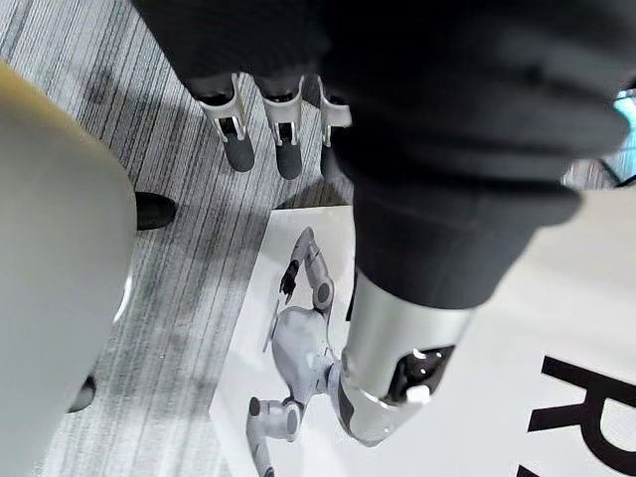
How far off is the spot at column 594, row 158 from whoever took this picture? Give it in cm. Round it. 6 cm.
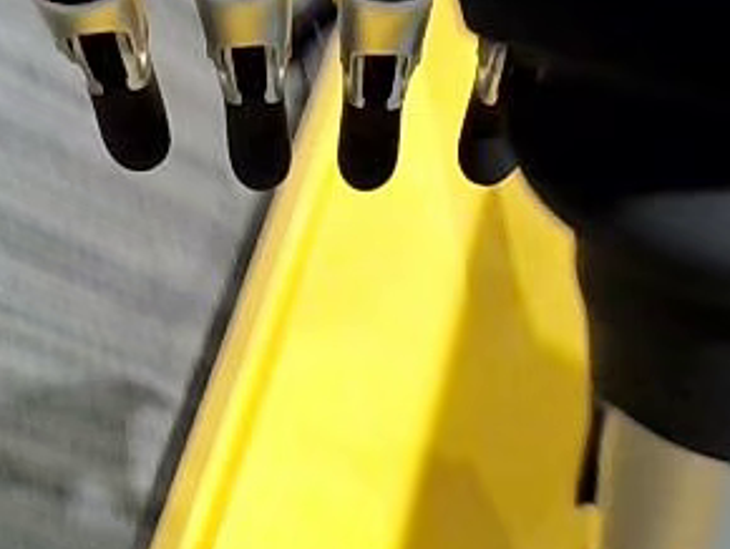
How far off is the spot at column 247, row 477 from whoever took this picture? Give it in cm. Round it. 42 cm.
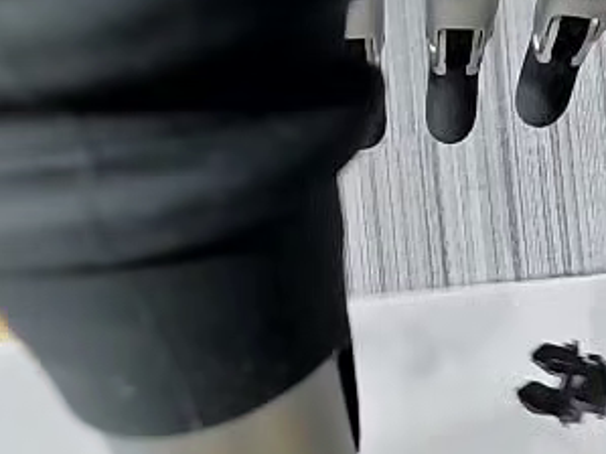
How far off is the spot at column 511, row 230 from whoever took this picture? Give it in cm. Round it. 77 cm.
